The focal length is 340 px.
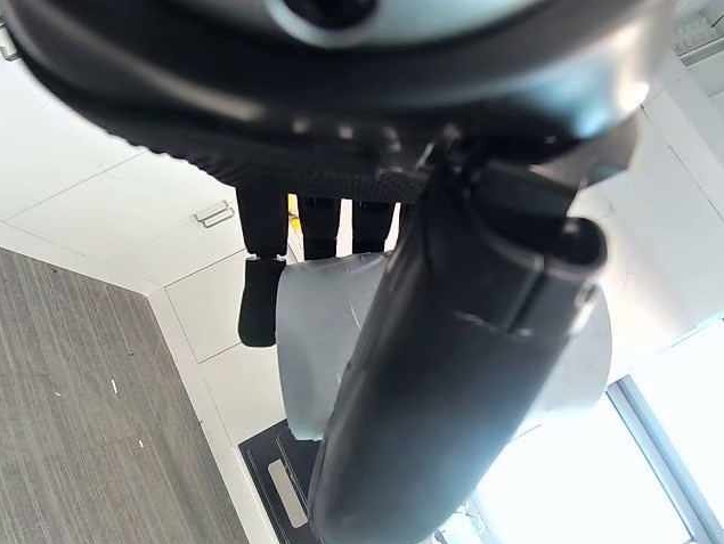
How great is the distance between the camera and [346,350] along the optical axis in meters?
0.104

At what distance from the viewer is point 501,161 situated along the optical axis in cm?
5.1

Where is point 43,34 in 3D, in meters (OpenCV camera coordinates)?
(-0.041, -0.030, 0.047)

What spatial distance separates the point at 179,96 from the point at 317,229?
9.2 centimetres

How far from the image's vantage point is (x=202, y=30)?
44mm

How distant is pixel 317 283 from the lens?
0.112 meters

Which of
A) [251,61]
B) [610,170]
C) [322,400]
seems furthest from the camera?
[322,400]

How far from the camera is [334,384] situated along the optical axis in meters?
0.103

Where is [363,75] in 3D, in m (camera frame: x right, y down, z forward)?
(0.000, -0.025, 0.046)

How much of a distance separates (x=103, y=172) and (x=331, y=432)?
1.276 m

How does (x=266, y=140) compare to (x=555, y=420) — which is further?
(x=555, y=420)

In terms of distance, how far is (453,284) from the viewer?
0.166 ft

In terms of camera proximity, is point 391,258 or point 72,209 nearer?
point 391,258

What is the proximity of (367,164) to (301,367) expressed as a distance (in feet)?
0.223

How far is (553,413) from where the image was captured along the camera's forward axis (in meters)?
0.113

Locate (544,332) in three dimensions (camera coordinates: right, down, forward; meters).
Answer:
(0.028, 0.009, 0.052)

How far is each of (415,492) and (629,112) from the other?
75 mm

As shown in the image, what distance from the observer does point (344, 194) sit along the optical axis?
0.324ft

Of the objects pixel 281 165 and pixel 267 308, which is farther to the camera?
pixel 267 308

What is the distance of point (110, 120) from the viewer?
0.173ft

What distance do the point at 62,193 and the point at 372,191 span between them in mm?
1311

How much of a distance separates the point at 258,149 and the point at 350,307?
62mm

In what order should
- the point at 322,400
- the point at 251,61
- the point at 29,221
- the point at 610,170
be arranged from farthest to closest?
the point at 29,221, the point at 322,400, the point at 610,170, the point at 251,61
